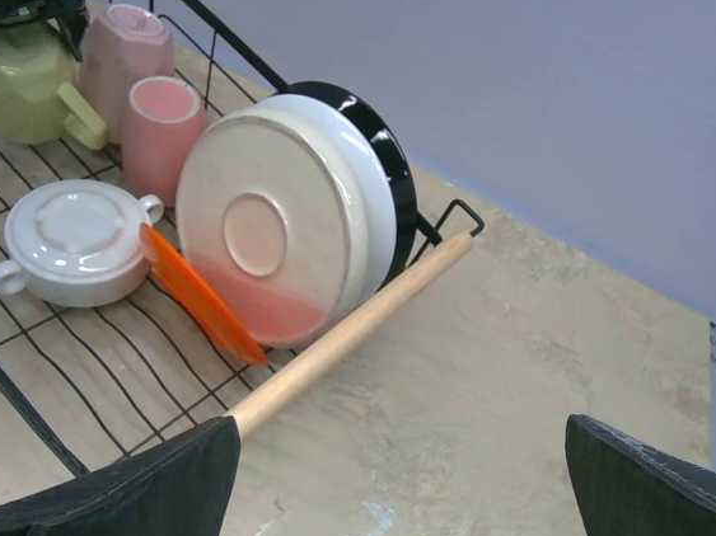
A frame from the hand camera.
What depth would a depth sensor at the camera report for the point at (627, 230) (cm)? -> 68
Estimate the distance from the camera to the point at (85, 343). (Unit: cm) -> 49
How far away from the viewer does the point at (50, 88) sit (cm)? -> 49
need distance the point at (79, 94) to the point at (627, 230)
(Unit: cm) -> 63
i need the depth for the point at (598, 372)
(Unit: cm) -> 62
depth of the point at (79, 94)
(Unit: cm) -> 52
